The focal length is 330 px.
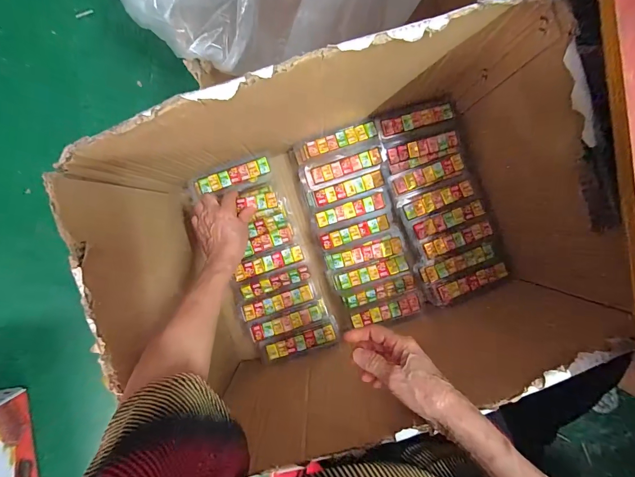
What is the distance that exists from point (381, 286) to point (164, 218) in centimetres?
37.1

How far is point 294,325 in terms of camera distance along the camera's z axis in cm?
57.9

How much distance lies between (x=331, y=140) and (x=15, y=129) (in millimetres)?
1458

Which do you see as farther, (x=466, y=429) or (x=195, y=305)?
(x=195, y=305)

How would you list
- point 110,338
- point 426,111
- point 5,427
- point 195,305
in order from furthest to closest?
1. point 5,427
2. point 426,111
3. point 195,305
4. point 110,338

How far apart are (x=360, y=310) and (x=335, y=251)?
110mm

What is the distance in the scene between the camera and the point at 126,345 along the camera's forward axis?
0.36 m

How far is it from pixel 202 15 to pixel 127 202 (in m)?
0.34

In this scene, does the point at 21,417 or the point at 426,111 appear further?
the point at 21,417

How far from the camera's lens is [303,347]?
57.8 cm

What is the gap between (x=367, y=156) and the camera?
1.841 ft

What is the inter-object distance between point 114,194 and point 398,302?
0.46 meters

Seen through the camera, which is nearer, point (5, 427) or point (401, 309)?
point (401, 309)

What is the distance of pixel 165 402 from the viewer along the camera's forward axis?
0.25 m

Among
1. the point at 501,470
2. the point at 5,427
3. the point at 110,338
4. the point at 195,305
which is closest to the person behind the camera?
the point at 501,470

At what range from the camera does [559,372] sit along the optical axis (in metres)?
0.33

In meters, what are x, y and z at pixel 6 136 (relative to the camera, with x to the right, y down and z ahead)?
(-1.237, -0.408, 1.328)

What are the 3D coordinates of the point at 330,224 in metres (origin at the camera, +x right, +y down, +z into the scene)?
(0.023, -0.025, 0.588)

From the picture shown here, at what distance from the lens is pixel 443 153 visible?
22.12 inches

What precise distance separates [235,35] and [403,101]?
0.31 m

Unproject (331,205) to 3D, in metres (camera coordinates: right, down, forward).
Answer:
(0.026, -0.059, 0.580)

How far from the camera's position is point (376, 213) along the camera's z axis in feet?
1.90

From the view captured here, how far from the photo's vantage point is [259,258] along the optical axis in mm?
575
